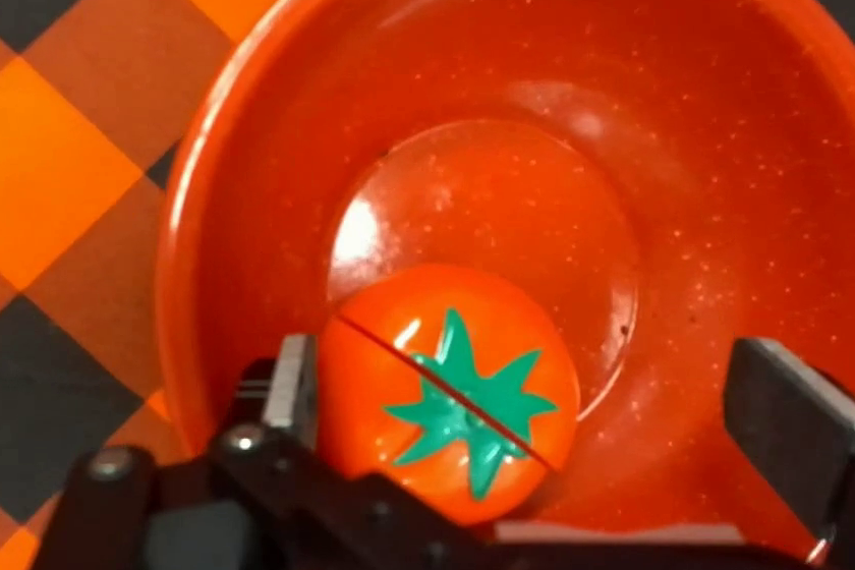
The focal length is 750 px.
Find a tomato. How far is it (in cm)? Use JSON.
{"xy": [460, 322], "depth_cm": 17.2}
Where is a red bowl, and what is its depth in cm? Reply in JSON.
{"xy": [546, 98], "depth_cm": 19.7}
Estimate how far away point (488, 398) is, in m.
0.169
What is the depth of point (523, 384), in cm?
17.2
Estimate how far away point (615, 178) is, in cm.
20.6
